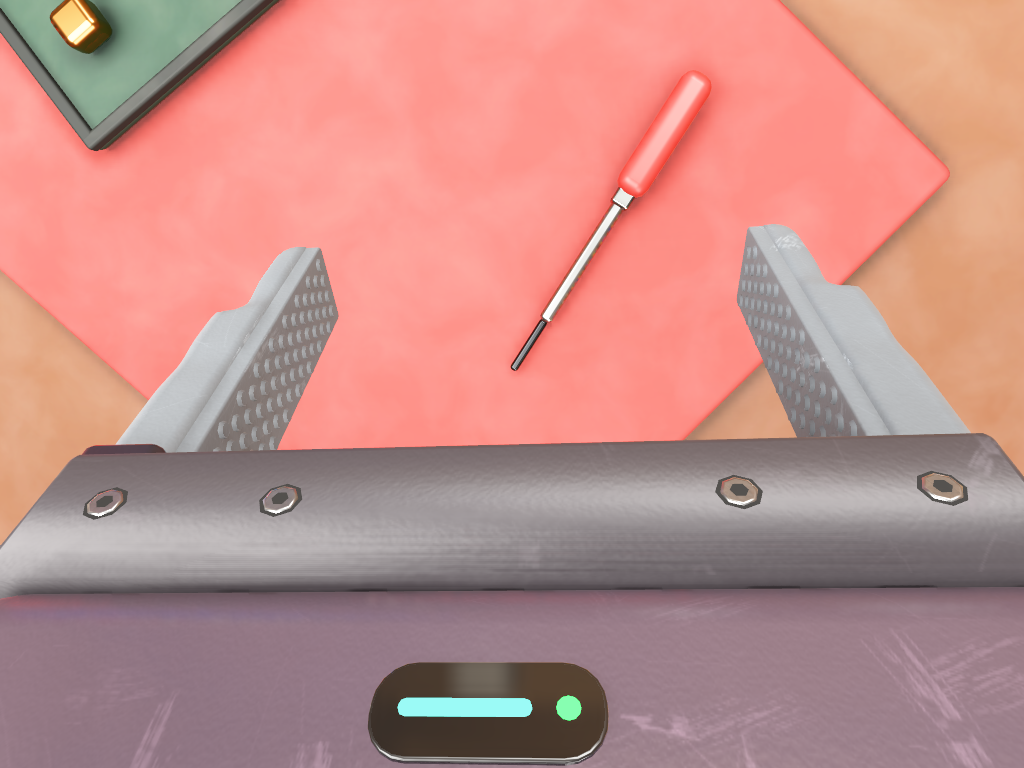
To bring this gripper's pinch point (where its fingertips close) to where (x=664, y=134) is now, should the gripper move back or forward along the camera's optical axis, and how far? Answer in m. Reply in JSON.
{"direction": "forward", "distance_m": 0.191}

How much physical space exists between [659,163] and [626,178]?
1.9 cm

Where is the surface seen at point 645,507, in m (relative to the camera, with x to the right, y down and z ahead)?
(0.014, 0.013, 0.070)

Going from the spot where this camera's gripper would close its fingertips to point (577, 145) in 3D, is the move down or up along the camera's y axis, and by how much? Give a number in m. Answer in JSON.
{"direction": "up", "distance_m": 0.107}

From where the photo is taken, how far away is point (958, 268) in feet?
1.26

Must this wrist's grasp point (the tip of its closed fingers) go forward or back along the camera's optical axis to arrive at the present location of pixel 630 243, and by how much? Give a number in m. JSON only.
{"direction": "forward", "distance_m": 0.218}

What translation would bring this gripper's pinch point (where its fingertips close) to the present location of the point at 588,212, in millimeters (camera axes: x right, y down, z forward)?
(39, -71, 217)

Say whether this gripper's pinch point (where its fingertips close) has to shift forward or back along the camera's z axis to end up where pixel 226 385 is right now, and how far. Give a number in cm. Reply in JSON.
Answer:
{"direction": "back", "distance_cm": 4.6}

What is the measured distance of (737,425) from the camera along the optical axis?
0.41m

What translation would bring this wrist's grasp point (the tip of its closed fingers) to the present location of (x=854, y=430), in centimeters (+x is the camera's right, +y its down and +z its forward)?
(4.6, 3.4, -6.3)

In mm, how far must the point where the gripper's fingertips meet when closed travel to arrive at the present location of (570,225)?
230

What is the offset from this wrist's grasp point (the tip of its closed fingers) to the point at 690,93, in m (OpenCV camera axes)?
(0.089, -0.126, 0.187)

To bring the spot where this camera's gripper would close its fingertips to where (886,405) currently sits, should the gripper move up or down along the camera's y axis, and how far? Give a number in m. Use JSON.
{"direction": "down", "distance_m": 0.030}

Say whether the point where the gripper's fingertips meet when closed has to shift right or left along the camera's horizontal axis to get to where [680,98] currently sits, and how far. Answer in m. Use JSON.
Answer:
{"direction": "right", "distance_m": 0.084}

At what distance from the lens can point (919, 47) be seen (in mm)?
366

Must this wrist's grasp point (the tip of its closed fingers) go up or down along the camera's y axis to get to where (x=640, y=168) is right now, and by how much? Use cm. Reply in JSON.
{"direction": "up", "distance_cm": 8.9}

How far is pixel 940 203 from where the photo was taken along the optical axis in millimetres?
378

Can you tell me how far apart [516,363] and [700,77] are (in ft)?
0.60

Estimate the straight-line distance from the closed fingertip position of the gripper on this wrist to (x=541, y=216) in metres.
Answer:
0.23
